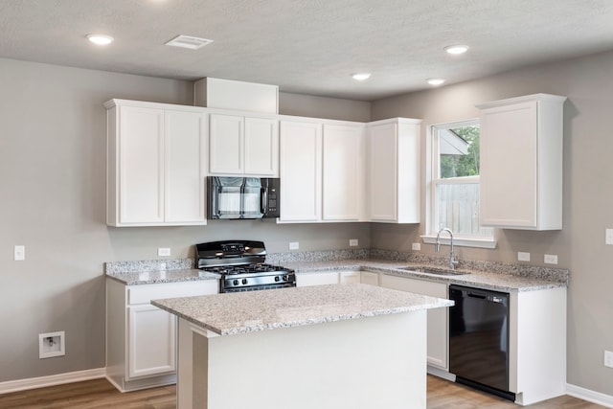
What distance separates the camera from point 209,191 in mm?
5078

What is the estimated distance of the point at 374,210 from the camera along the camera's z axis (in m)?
5.94

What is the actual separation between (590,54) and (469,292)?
2.03 meters

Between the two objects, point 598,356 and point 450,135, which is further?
point 450,135

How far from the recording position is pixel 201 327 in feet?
9.09

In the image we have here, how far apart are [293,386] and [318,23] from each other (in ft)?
7.23

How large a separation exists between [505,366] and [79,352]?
3.48 m

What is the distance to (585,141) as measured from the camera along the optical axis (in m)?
4.36

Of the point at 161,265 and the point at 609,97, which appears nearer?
the point at 609,97

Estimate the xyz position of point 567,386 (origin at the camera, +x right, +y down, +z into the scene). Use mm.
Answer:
(2049, 1428, 4473)

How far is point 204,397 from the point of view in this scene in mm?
2889

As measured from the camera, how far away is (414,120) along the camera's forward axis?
573 cm

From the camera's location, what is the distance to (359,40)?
399cm

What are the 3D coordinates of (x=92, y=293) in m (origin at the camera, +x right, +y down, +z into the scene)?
(-1.84, 0.77, 4.91)

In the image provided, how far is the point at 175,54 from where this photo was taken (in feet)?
14.3

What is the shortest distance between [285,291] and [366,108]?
10.9 feet

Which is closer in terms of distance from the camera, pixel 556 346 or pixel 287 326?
pixel 287 326

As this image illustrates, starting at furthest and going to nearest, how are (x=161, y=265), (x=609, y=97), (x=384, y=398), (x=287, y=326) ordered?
1. (x=161, y=265)
2. (x=609, y=97)
3. (x=384, y=398)
4. (x=287, y=326)

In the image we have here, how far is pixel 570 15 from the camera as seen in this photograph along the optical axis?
3.44m

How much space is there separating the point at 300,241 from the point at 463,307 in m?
2.01

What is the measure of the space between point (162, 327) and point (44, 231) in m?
1.26

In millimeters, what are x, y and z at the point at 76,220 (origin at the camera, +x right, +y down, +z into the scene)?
(-1952, 138, 4828)

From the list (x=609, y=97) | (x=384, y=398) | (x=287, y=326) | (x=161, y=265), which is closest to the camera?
(x=287, y=326)
